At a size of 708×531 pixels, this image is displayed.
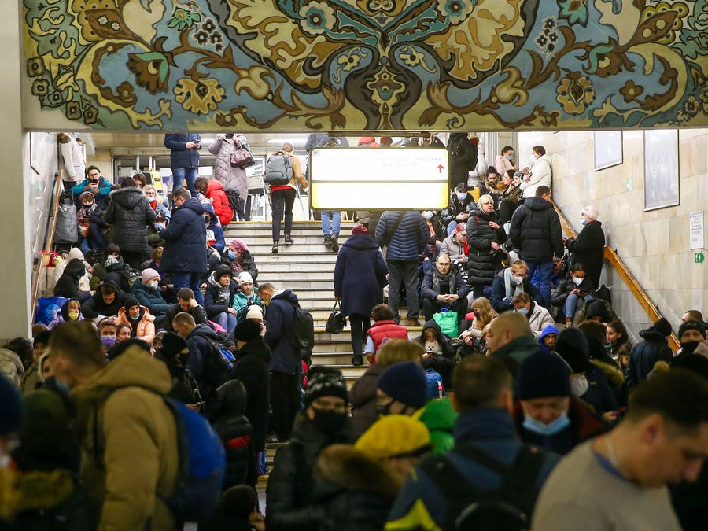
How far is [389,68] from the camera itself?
1004 cm

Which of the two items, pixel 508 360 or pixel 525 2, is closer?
pixel 508 360

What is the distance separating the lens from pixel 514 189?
1825cm

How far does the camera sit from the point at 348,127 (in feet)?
32.9

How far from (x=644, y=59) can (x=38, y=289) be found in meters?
7.32

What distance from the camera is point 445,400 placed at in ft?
15.5

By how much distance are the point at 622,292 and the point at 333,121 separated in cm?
665

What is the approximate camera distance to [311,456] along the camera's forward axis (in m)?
4.98

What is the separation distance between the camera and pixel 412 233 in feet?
48.6

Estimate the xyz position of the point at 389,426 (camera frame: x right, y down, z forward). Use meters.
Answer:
(0.13, 0.58, 4.01)

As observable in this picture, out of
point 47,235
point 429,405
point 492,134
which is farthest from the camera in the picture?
point 492,134

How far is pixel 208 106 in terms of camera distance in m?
9.89

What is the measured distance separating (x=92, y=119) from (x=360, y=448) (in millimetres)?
6491

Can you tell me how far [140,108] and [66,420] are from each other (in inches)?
239

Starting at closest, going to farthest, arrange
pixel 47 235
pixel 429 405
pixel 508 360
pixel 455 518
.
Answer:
pixel 455 518, pixel 429 405, pixel 508 360, pixel 47 235

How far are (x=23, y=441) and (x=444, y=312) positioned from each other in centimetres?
1051

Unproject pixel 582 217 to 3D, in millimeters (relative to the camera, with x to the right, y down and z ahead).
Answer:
(3182, -668, 15510)

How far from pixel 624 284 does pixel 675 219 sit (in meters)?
1.86

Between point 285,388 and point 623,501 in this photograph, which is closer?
point 623,501

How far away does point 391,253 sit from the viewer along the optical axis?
49.0 ft

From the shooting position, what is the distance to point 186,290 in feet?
41.3

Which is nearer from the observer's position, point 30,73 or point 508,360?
point 508,360

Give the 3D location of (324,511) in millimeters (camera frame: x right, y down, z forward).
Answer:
(-113, 943, 4279)
